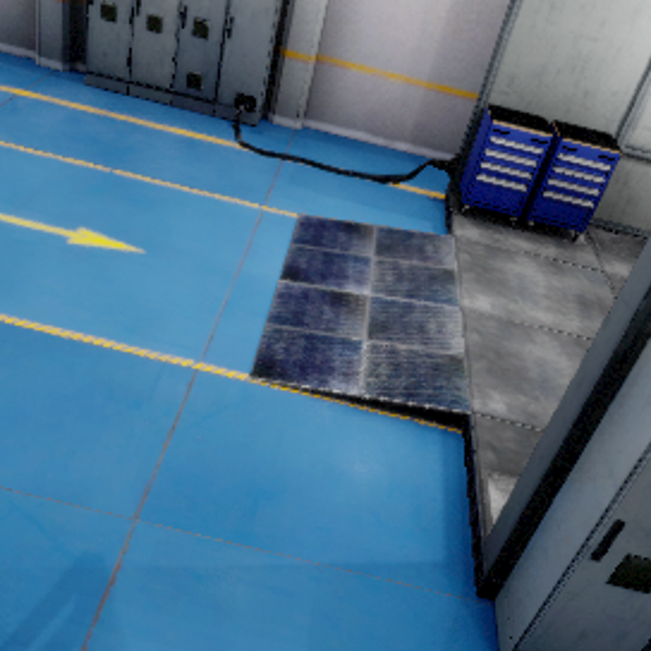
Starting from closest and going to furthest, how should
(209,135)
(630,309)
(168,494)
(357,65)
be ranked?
(630,309), (168,494), (209,135), (357,65)

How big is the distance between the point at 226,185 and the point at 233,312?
3314mm

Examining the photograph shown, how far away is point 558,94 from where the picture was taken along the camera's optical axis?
1126cm

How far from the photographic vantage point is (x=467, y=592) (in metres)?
5.24

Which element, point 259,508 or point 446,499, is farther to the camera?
point 446,499

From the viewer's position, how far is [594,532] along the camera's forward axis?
4100 mm

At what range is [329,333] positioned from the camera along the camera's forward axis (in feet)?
25.6

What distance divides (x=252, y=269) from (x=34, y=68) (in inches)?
266

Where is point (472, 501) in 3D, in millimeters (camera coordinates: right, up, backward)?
(1169, -1445, -6058)

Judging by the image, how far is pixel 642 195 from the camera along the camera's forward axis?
11.8 meters

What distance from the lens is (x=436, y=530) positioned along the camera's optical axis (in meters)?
5.73

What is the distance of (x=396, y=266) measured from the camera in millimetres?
9368

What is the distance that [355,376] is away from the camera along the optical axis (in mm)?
7160

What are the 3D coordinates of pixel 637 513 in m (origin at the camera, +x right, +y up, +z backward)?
(1.62, -1.01, -3.98)

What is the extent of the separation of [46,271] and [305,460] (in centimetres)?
348

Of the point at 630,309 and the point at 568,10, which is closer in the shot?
the point at 630,309

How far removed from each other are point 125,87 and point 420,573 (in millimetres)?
10134

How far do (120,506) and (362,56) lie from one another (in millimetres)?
9733

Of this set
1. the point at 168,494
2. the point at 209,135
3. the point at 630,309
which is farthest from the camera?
the point at 209,135

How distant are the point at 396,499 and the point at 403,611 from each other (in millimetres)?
1140

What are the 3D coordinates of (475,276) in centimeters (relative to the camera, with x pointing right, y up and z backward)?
(172, 46, -945)

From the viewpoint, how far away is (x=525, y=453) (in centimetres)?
653

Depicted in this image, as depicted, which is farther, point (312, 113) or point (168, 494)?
point (312, 113)
